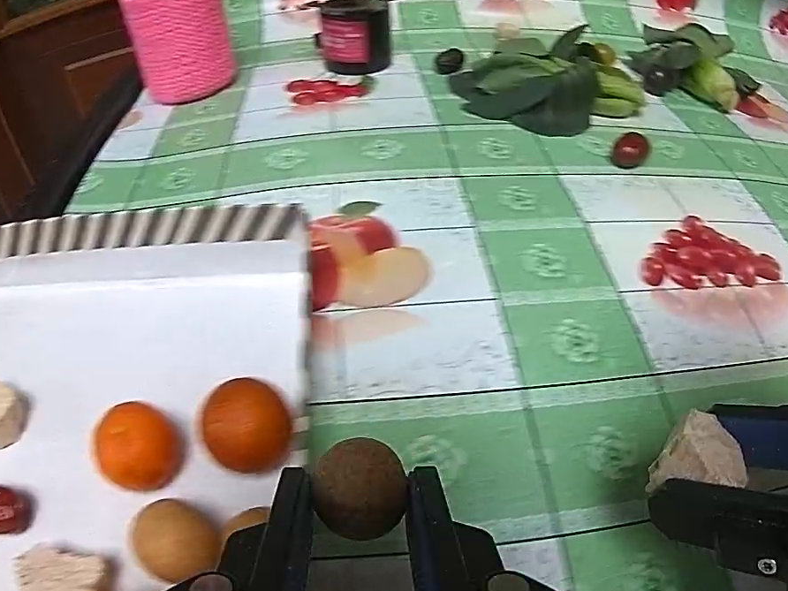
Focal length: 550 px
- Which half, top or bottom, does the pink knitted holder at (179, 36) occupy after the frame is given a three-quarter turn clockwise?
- Bottom
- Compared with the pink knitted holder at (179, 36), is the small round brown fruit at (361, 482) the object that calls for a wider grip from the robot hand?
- No
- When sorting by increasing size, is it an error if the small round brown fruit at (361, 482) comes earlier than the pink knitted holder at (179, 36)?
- No
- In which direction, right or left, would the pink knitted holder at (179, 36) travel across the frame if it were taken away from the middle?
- Left
